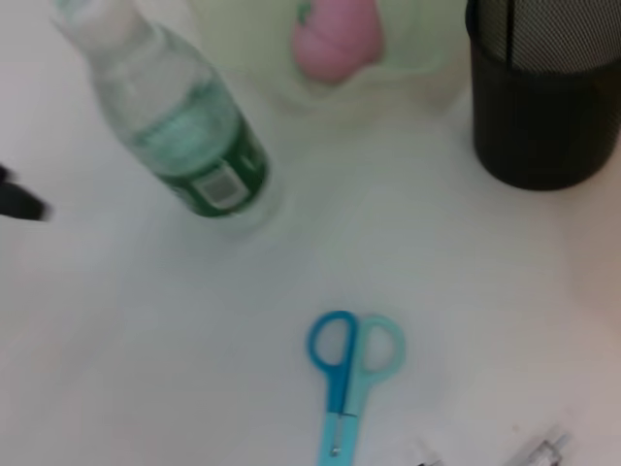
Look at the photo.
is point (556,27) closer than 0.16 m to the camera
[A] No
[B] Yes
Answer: A
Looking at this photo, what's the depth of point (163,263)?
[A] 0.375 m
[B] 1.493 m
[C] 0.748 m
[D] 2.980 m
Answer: A
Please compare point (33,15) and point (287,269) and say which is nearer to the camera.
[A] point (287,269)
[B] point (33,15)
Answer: A
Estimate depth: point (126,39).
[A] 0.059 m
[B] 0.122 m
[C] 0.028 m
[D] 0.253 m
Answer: D
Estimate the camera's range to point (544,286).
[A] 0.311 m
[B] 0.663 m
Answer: A
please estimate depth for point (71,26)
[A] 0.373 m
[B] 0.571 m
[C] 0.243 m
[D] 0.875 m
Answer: C
